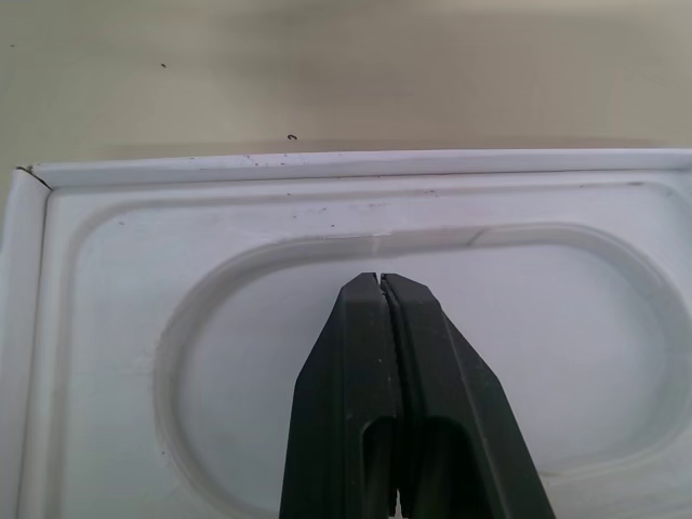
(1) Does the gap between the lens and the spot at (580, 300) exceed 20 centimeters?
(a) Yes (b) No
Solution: (b)
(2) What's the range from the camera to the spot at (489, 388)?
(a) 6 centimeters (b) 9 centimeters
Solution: (a)
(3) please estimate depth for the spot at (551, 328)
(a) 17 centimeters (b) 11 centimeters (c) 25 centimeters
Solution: (b)
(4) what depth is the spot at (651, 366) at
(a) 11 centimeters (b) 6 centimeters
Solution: (a)
